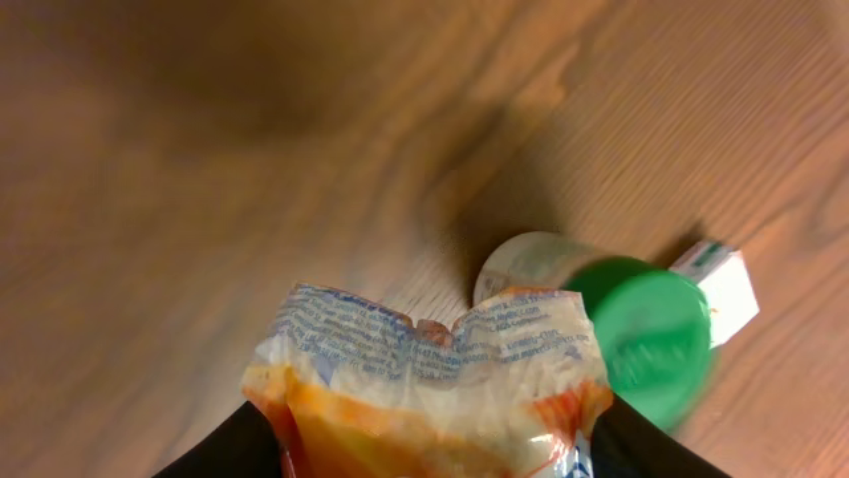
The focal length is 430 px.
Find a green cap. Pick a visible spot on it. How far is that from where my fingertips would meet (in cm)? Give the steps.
Where the fingertips would meet: at (419, 395), depth ≈ 9.5 cm
Green cap: at (644, 300), depth ≈ 15.4 cm
Forward = object depth − fingertip depth = 15.4 − 9.5 = 5.9 cm
Right of the fingertips ≈ 8.0 cm
Down from the fingertips ≈ -1.2 cm
Distance = √(forward² + right² + down²) = √(5.9² + 8.0² + (-1.2)²) = 10.0 cm
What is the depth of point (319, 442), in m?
0.071
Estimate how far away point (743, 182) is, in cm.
27.6
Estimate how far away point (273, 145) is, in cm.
18.6
